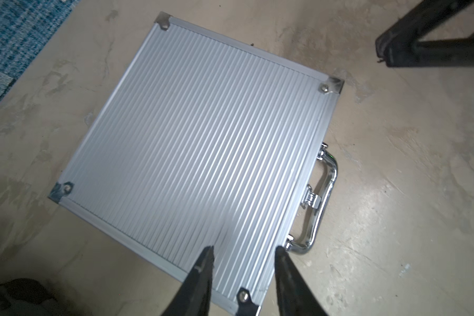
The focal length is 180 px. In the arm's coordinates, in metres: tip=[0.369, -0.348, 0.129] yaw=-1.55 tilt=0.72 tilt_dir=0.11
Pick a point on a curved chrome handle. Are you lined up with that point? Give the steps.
Curved chrome handle: pixel (329, 191)
Spot straight below the gripper: (250, 236)
Gap right in the image ~ 0.088 m
Gap up in the image ~ 0.035 m
Image right, in the arm's axes = (cos(yaw), sin(yaw)) = (cos(-1.55), sin(-1.55)) = (0.021, -1.000)
Image up, in the arm's axes = (-sin(yaw), cos(yaw)) = (1.000, 0.021)
Move = gap right * image right + gap up * image up = 0.088 * (0.021, -1.000) + 0.035 * (1.000, 0.021) = (0.037, -0.087) m
New position = tip + move = (0.369, -0.348) + (0.037, -0.087) = (0.406, -0.435) m
Distance to move = sqrt(0.037**2 + (-0.087)**2) = 0.095 m
Lined up (within 0.02 m)? 0.095 >= 0.02, so no
